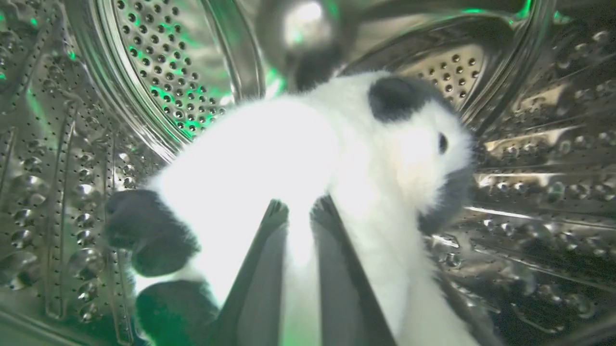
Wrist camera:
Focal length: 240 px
Q1. Camera-to-point 426,63 range? Tell me briefly.
A1. Somewhere near 299 mm.

Q2. Distance of point 384,54 from the lens? Tell me briefly.
A2. Close to 299 mm.

Q3. Measure point 426,63 to point 421,64, straight line. Tell me briefly.
A3. Best guess: 6 mm.

